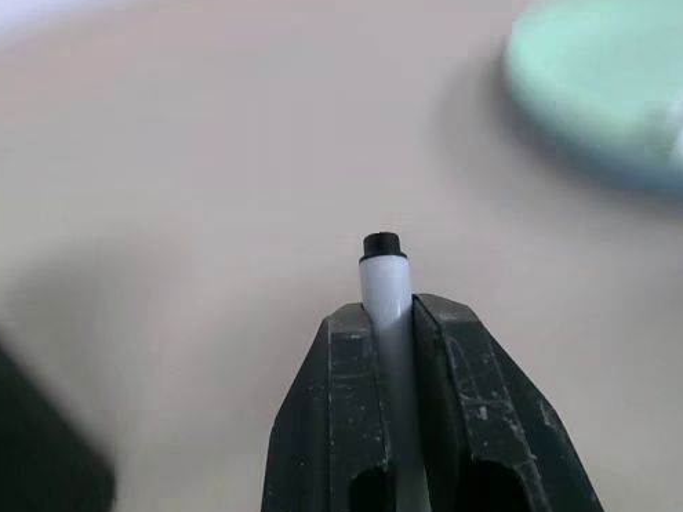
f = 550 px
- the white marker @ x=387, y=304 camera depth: 9.3 centimeters
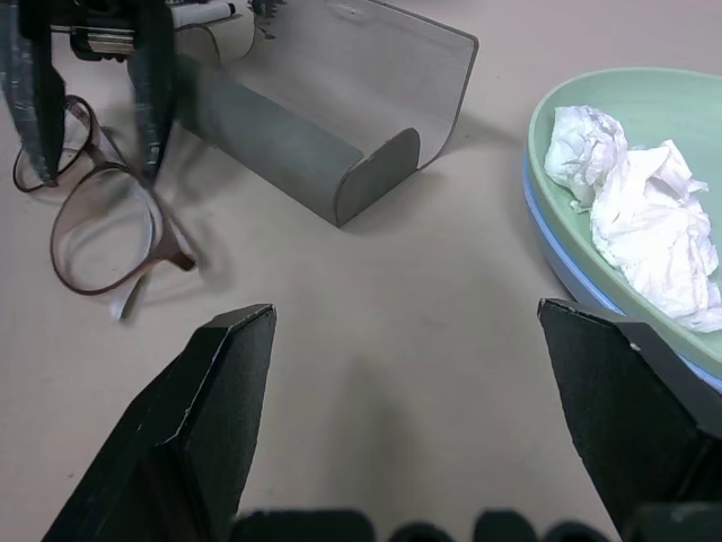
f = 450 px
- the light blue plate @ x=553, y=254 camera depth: 15.5 centimeters
